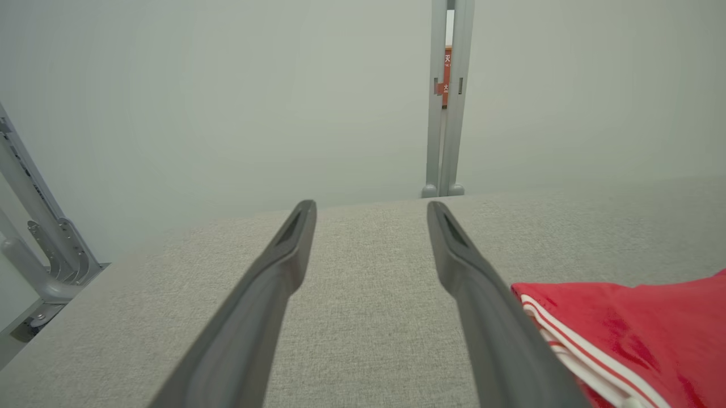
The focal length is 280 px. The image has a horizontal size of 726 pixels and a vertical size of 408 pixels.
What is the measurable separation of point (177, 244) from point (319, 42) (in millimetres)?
458

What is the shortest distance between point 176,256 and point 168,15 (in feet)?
1.634

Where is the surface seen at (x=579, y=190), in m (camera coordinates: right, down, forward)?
(0.324, -0.006, 0.406)

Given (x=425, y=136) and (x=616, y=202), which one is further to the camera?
(x=425, y=136)

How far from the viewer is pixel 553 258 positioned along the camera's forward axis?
272 mm

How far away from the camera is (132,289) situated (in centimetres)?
29.0

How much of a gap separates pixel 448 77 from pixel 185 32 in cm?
55.1

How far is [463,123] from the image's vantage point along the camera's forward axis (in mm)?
647

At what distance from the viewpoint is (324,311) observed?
238 mm

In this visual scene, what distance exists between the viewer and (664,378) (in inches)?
6.09

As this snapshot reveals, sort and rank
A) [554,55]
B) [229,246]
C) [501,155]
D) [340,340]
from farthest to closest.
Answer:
[501,155]
[554,55]
[229,246]
[340,340]

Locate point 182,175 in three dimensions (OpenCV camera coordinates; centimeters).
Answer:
(-44.7, -4.6, 68.7)

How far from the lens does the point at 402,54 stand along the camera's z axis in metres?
0.584

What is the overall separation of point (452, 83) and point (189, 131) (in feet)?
1.991

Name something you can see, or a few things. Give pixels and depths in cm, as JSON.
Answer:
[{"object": "grey post", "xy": [437, 144], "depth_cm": 67.8}]

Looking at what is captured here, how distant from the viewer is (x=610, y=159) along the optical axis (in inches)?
27.39

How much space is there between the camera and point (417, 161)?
699 mm

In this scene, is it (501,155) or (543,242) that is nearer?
(543,242)
